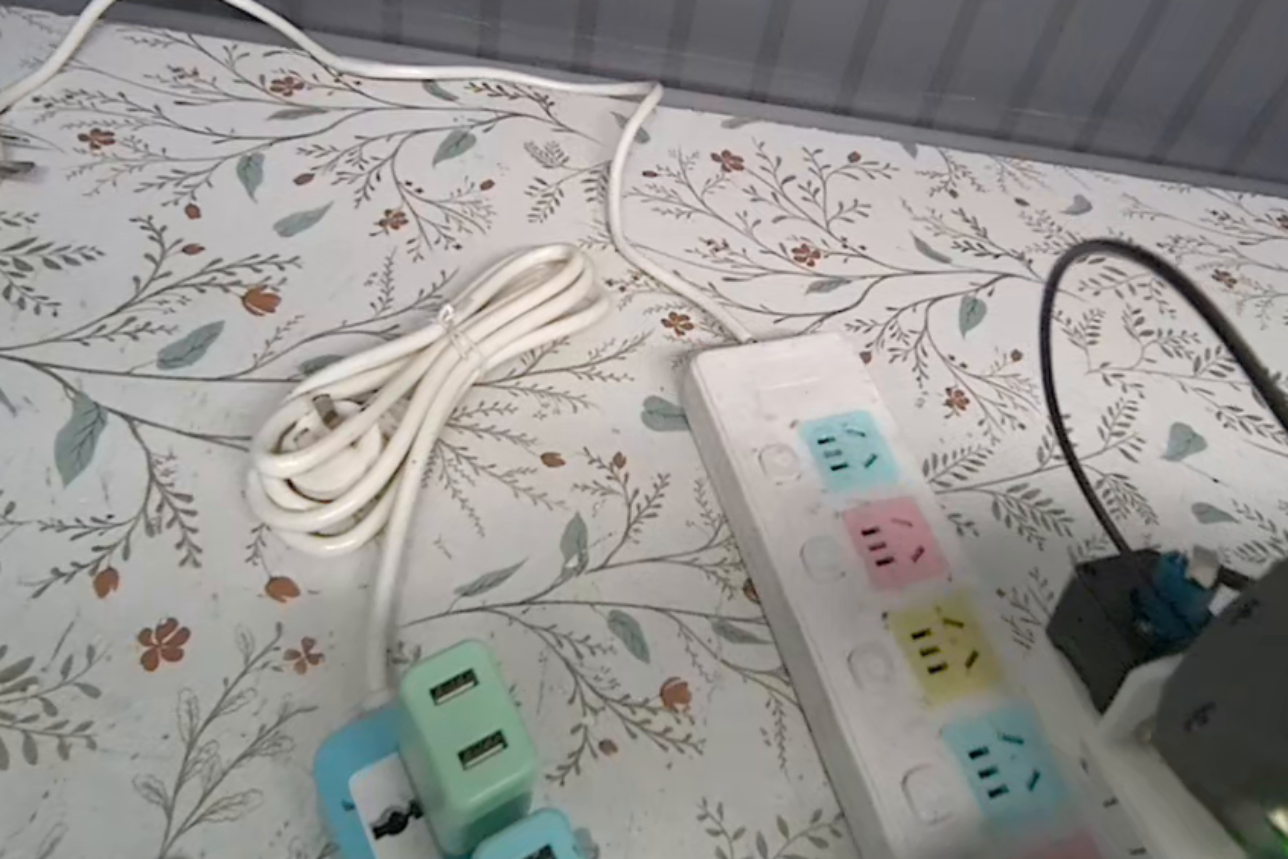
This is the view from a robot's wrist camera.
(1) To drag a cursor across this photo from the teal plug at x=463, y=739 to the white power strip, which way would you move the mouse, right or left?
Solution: right
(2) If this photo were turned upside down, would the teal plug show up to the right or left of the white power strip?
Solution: right
